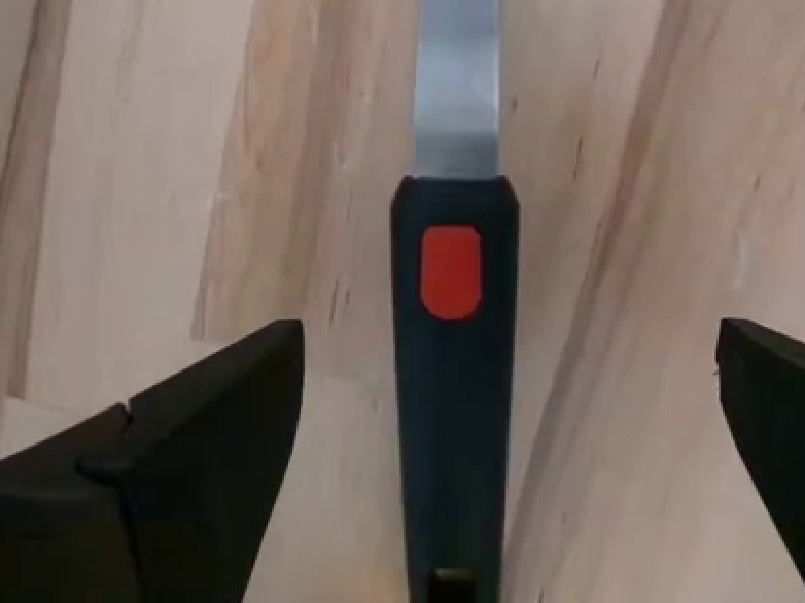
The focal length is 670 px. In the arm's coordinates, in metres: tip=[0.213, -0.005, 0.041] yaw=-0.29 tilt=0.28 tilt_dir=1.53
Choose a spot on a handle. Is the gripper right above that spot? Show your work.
Handle: pixel (456, 215)
Spot straight below the gripper: (513, 320)
Gap right in the picture ~ -0.012 m
Gap up in the picture ~ 0.022 m
Picture right, in the arm's axes = (cos(yaw), sin(yaw)) = (cos(-0.29), sin(-0.29)) = (0.958, -0.286)
Picture up, in the arm's axes = (-sin(yaw), cos(yaw)) = (0.286, 0.958)
Move = gap right * picture right + gap up * picture up = -0.012 * (0.958, -0.286) + 0.022 * (0.286, 0.958) = (-0.005, 0.025) m
New position = tip + move = (0.213, -0.005) + (-0.005, 0.025) = (0.208, 0.020) m
Distance to move = sqrt((-0.005)**2 + 0.025**2) = 0.025 m
Lined up (within 0.02 m)? 0.025 >= 0.02, so no
